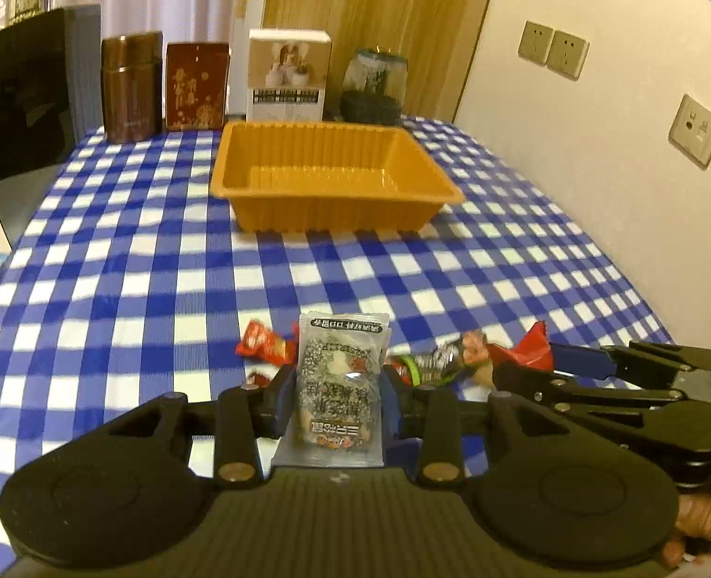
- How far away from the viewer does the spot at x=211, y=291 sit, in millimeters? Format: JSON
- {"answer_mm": 298}
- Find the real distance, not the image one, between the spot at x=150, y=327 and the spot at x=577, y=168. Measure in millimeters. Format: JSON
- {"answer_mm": 707}
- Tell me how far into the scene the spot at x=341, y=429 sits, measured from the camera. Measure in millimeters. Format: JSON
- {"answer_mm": 140}
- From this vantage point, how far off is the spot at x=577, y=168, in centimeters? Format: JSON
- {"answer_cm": 53.5}
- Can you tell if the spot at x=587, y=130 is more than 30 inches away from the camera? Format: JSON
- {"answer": false}
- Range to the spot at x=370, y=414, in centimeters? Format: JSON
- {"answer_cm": 14.3}
